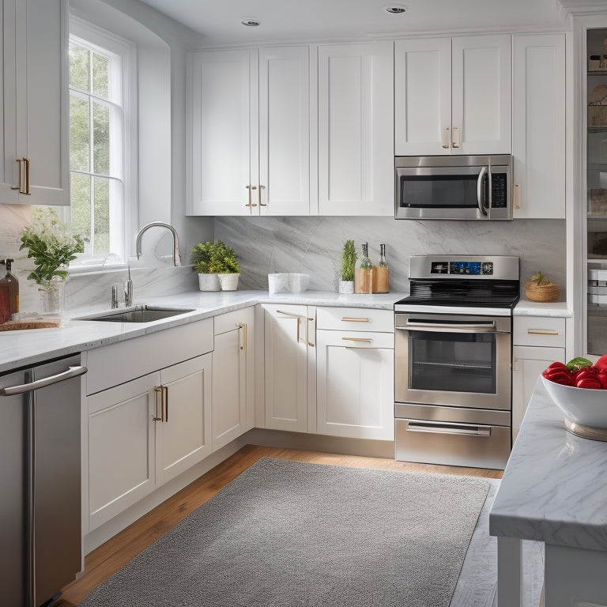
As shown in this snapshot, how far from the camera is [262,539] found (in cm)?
294

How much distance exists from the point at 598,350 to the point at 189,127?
9.04ft

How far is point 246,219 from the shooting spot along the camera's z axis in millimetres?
4855

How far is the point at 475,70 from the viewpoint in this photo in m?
4.01

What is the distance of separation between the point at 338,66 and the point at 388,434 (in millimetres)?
2175

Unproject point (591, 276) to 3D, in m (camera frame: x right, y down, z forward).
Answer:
(1.50, -0.14, 3.71)

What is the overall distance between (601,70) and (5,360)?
3.18 m

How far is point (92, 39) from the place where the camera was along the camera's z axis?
3854mm

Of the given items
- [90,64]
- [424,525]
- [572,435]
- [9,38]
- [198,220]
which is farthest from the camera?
[198,220]

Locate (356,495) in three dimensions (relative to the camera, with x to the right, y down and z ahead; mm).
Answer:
(260, 935, 3473)

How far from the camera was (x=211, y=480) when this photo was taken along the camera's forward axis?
3.70m

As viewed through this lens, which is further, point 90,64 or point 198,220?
point 198,220

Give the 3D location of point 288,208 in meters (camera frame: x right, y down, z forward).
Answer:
(-0.10, -0.59, 4.39)

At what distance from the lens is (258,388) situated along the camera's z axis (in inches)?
166

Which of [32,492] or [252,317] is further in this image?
[252,317]

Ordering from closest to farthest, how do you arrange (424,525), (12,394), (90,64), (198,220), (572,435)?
(572,435) < (12,394) < (424,525) < (90,64) < (198,220)

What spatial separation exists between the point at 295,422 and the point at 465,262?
142cm

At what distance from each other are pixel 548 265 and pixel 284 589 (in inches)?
103

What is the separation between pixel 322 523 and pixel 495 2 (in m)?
2.71

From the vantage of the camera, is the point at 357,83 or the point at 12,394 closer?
the point at 12,394

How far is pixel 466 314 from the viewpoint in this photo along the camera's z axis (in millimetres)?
3797

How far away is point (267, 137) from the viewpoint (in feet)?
14.4

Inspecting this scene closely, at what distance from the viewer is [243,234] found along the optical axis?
488cm
